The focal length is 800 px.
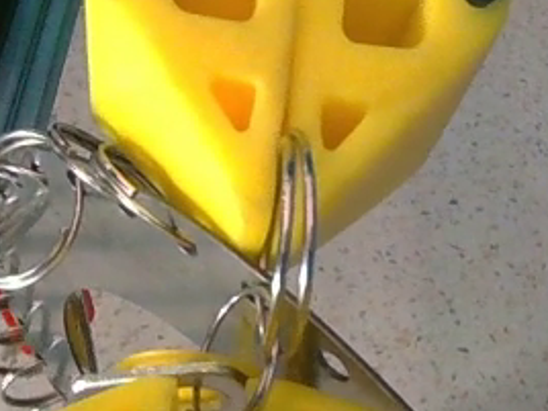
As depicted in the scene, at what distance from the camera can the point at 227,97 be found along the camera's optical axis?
0.088m

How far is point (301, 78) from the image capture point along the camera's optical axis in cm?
8.9

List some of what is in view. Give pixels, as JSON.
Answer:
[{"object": "keyring", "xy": [289, 225]}]

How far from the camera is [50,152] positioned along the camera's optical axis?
106 mm

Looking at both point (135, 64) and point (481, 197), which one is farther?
point (481, 197)

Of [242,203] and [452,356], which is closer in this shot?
[242,203]

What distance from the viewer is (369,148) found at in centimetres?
9.0

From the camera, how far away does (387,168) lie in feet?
0.316

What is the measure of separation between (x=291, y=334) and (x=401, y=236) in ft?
0.915

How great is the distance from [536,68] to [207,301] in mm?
378

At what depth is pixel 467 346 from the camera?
33.8 cm

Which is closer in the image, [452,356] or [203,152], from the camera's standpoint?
[203,152]

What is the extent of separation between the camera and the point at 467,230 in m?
0.370

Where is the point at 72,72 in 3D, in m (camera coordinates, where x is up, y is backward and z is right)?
(0.068, -0.397, -0.103)

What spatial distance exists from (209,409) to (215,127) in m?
0.031

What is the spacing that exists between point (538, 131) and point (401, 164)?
1.095ft

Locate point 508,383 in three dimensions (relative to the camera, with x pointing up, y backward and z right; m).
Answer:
(-0.069, -0.331, 0.091)

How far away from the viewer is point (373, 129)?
9.0 cm
